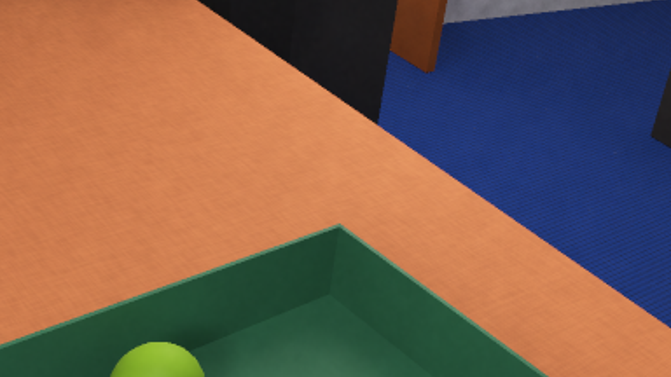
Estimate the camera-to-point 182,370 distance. 81.2 cm or so.
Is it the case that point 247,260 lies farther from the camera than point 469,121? No.
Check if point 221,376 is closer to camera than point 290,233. Yes.
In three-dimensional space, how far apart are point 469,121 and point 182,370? 222.4 cm
